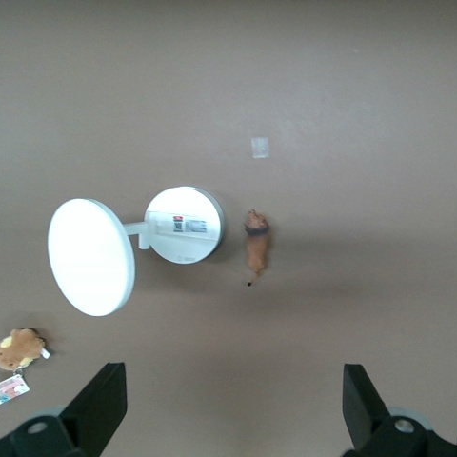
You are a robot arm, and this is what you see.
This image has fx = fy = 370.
Operator: wrist camera: gripper needs up or down to point at the white round-based stand at (x=91, y=261)?
Robot: up
Operator: Advance the TCP 110 mm along its approach direction: would it remain short of the white round-based stand at (x=91, y=261)? Write 1 for yes and 0 for no.
Robot: 1
Operator: Align with the white round-based stand at (x=91, y=261): left or right?
Robot: left
